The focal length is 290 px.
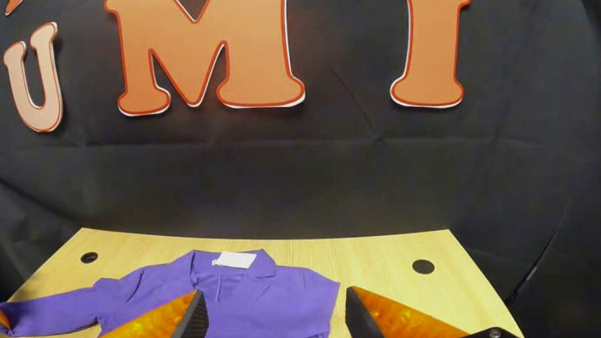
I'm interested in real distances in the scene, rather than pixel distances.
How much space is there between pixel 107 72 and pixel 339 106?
446mm

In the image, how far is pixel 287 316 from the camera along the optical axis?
0.432 m

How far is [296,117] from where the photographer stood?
0.490 m

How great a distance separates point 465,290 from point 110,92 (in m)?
0.862

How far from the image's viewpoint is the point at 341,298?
489 mm

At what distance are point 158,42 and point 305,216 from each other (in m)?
0.516

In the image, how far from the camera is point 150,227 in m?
0.665

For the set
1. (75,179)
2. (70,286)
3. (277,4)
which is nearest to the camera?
(277,4)

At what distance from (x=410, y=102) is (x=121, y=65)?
54.0cm

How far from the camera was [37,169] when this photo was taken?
0.522 m

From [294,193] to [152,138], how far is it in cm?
32.6

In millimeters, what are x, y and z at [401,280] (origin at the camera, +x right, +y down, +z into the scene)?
(224, 264, 531)

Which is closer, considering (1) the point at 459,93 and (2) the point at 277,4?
(2) the point at 277,4

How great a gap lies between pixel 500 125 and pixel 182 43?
2.175 ft

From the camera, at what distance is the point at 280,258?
622 mm

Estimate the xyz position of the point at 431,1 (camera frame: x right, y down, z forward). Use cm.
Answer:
(23.8, -32.7, 36.4)

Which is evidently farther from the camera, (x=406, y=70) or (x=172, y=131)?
(x=172, y=131)

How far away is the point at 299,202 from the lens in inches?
24.25

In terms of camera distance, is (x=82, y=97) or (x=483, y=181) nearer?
(x=82, y=97)

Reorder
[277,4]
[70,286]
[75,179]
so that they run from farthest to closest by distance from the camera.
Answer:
[75,179], [70,286], [277,4]

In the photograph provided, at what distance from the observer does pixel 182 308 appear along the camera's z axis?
0.115 metres

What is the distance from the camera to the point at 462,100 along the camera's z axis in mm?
475

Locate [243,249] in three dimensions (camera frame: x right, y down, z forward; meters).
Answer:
(-0.137, 0.226, 0.654)
